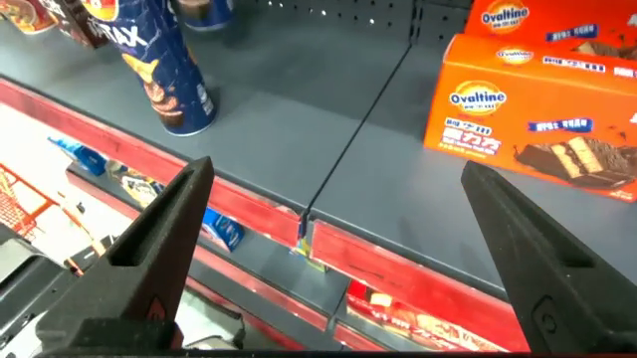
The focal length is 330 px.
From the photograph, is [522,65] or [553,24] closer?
[522,65]

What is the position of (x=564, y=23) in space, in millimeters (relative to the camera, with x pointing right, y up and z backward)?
(229, 143, -311)

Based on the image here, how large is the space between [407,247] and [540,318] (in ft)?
0.620

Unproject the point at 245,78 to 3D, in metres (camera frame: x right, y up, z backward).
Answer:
(-0.096, 0.124, -0.418)

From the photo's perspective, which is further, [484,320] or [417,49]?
[417,49]

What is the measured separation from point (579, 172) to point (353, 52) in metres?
0.282

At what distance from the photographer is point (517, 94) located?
24.5 centimetres

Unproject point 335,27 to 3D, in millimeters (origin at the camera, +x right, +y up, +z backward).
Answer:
(21, 211, -468)

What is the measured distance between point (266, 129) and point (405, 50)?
0.212 metres

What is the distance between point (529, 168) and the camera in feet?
0.972

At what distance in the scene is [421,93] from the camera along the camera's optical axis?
1.228ft

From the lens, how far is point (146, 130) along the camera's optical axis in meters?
0.373

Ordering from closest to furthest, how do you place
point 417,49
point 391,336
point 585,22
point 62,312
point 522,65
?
point 62,312
point 522,65
point 585,22
point 417,49
point 391,336

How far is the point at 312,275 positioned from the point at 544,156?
1.622 ft

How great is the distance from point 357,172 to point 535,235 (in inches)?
9.11

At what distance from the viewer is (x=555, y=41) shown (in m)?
0.325

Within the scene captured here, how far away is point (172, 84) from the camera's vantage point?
315mm

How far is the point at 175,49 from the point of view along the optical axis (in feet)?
0.983

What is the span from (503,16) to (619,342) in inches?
13.75

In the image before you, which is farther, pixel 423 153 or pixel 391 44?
pixel 391 44

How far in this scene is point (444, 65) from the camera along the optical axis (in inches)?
9.87

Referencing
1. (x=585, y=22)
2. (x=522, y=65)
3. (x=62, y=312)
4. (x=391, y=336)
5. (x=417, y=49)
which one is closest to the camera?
(x=62, y=312)

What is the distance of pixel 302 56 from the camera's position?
1.425ft
